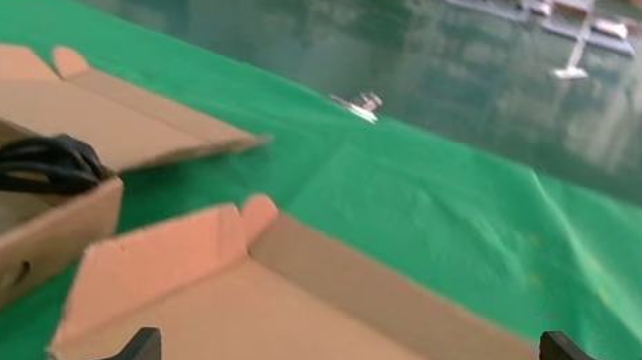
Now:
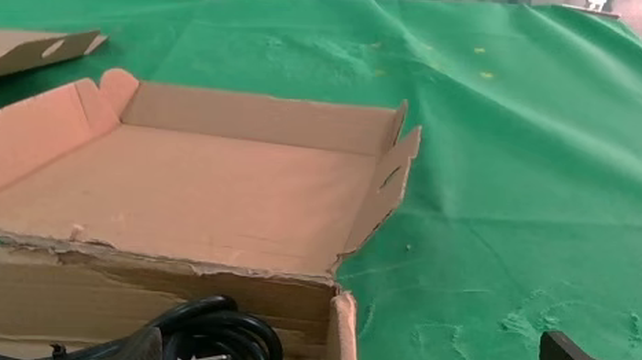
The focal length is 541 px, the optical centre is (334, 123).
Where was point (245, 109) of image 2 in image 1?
[384, 290]
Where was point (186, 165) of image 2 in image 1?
[308, 353]
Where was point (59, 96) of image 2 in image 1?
[201, 221]
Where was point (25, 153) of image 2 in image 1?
[149, 281]
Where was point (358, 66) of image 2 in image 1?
[512, 264]
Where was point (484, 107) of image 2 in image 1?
out of view
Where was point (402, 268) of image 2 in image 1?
out of view
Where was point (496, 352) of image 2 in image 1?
out of view
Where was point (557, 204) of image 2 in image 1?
out of view
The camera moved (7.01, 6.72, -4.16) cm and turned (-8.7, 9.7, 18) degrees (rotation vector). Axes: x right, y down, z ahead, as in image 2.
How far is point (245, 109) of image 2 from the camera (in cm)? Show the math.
In image 1: (384, 290)
Lens distortion: small
Corrected for the turn = (384, 290) rotated by (8.7, -9.7, -18) degrees = (328, 195)
Disparity in y = 195 − 109 = 86 px
Pixels from centre = 195 − 123 = 72 px
Depth = (focal length × move down − pixels from centre × move ahead) ÷ disparity = (541 × 6.72 − 72 × (-4.16)) ÷ 86 = (3635.52 − (-299.52)) ÷ 86 = 3935.04 ÷ 86 = 45.8 cm
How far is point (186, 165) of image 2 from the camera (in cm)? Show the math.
In image 1: (308, 353)
Lens distortion: small
Corrected for the turn = (308, 353) rotated by (8.7, -9.7, -18) degrees = (277, 275)
Disparity in y = 275 − 165 = 110 px
Pixels from centre = 275 − 123 = 152 px
Depth = (focal length × move down − pixels from centre × move ahead) ÷ disparity = (541 × 6.72 − 152 × (-4.16)) ÷ 110 = (3635.52 − (-632.32)) ÷ 110 = 4267.84 ÷ 110 = 38.8 cm
